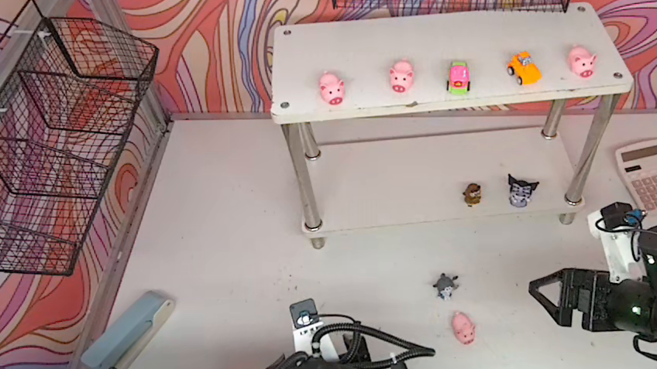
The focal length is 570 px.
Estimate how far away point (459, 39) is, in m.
0.851
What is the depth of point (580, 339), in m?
0.911
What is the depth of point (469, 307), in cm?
94.8
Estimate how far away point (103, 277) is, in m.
1.039
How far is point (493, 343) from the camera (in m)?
0.912
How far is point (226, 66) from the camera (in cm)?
117.0
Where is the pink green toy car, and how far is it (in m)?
(458, 83), 0.749 m
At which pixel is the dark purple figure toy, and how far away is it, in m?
(521, 190), 0.959 m
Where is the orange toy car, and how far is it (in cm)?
(520, 67), 77.7 cm
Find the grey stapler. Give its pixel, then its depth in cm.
(124, 342), 85.6 cm
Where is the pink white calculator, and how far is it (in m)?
(653, 175), 1.104 m
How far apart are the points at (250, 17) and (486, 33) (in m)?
0.485
